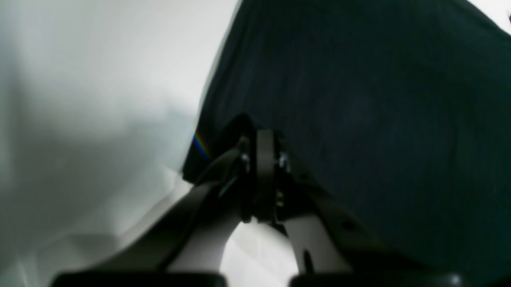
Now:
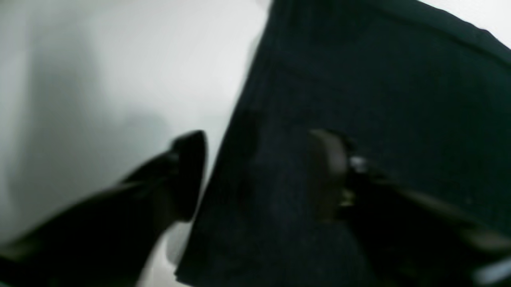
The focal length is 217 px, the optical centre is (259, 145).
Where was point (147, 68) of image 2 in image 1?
out of view
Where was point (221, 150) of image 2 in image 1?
[223, 51]
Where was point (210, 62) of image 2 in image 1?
out of view
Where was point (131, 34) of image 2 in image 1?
out of view
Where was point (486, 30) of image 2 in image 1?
out of view
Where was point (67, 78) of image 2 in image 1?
out of view
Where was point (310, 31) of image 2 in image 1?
out of view
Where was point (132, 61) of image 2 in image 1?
out of view
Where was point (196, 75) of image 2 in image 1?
out of view
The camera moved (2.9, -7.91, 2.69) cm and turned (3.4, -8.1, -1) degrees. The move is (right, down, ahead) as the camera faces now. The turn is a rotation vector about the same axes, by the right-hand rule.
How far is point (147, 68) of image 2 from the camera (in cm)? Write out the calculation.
Match in image 1: out of view, so can't triangulate
Estimated depth ≈ 20.5 cm
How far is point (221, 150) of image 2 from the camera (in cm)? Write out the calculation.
Match in image 1: (223, 51)
Lens distortion: small
Corrected for the turn = (223, 51) rotated by (-3.4, 8.1, 1) degrees = (256, 67)
Disparity in y = 67 - 150 = -83 px
Pixels from centre = 67 - 145 = -78 px
Depth = (focal length × move down - pixels from centre × move ahead) / disparity = (217 × (-7.91) - (-78) × 2.69) / (-83) = (-1716.47 - (-209.82)) / (-83) = -1506.65 / (-83) = 18.2 cm
